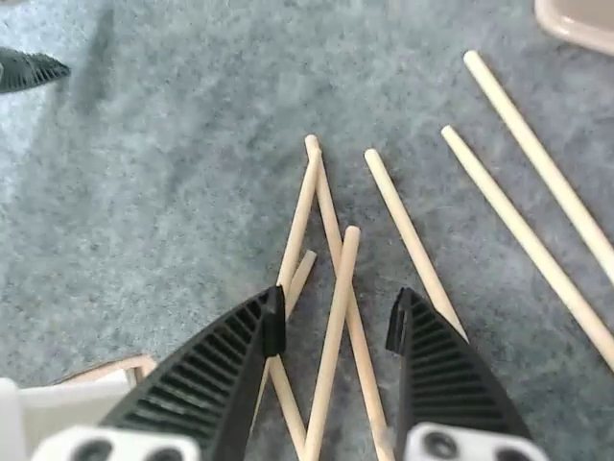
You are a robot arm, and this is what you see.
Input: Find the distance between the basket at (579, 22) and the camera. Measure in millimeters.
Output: Roughly 157 mm
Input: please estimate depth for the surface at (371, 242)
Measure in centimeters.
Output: Roughly 17 cm
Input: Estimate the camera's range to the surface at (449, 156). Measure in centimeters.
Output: Roughly 17 cm
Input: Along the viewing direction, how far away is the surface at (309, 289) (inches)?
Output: Roughly 7 in
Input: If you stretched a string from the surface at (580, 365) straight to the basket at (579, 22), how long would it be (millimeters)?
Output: Roughly 120 mm
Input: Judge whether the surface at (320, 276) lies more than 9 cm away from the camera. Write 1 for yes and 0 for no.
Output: 1
